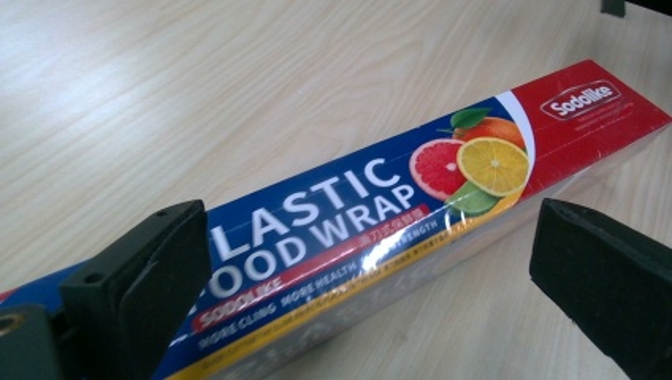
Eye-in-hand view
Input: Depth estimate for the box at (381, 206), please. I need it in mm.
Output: about 125 mm
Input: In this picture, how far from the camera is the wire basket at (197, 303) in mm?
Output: I can't spot any wire basket.
